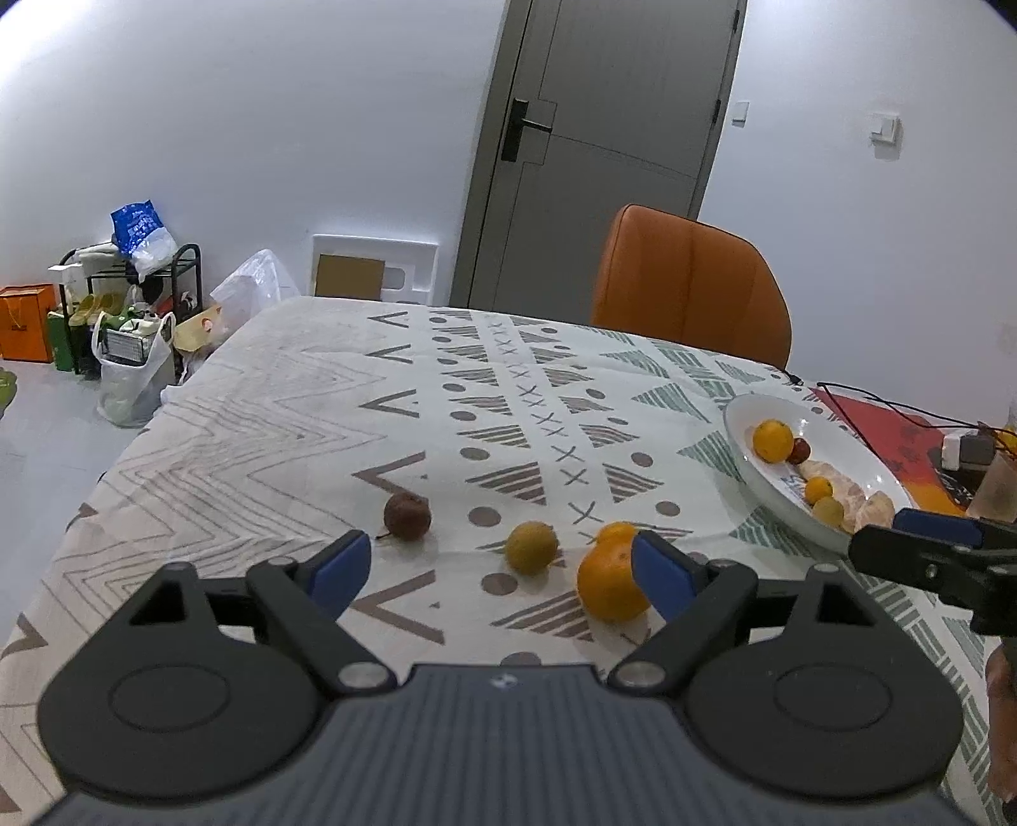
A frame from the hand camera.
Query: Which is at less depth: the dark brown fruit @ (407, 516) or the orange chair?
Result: dark brown fruit
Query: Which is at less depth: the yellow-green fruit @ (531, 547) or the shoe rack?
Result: yellow-green fruit
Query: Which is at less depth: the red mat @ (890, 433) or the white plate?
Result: white plate
